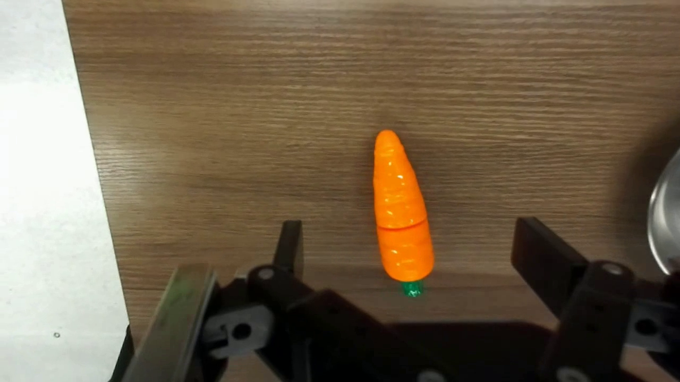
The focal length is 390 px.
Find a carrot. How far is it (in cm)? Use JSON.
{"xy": [401, 212], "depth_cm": 24.0}
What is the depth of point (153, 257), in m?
0.295
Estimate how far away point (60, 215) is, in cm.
111.0
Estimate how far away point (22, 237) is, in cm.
113.9
